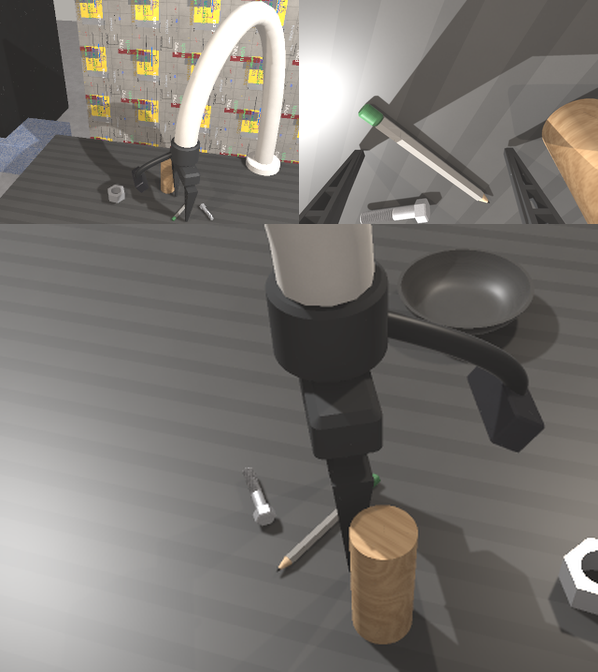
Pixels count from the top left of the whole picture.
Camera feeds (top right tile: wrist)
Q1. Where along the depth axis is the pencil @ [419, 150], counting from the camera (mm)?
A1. 115 mm.

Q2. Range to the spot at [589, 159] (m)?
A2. 0.084 m.

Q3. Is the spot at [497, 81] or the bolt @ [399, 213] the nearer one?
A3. The spot at [497, 81].

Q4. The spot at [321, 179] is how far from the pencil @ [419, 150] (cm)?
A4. 7.0 cm.

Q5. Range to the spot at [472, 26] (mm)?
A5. 86 mm.

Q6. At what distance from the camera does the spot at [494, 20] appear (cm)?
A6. 8.5 cm.

